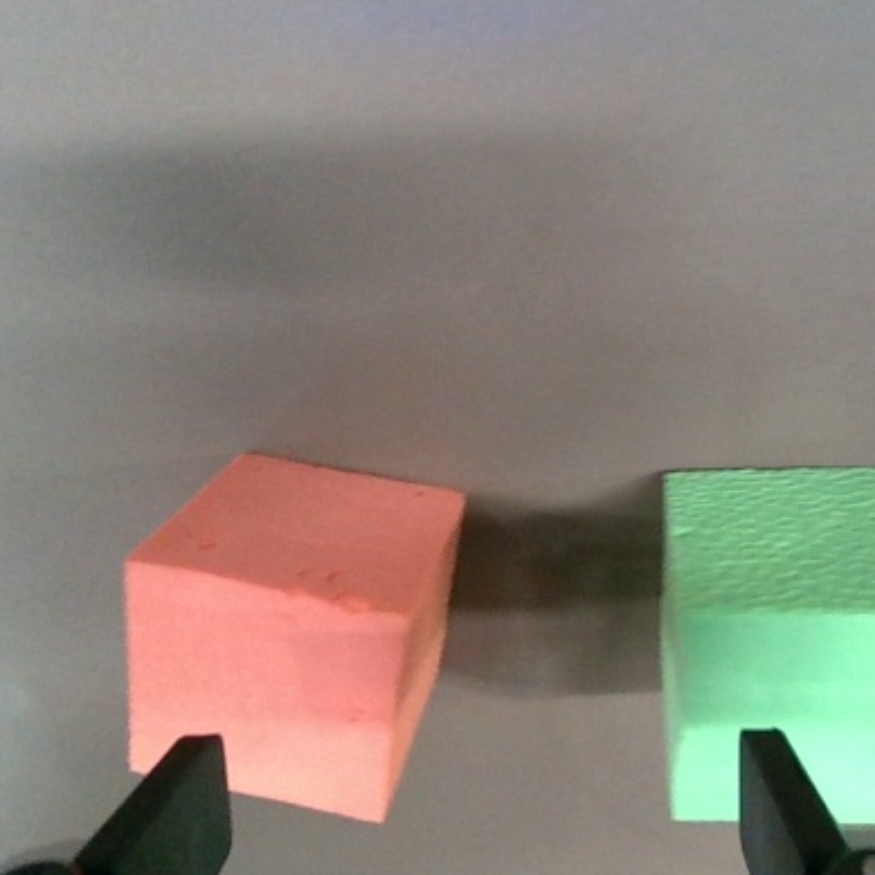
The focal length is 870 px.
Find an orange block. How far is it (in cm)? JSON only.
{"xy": [291, 594], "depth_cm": 17.8}
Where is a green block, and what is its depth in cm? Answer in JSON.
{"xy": [824, 606], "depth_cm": 17.0}
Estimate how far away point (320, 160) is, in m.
0.194
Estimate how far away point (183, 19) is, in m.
0.183
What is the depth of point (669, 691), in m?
0.204
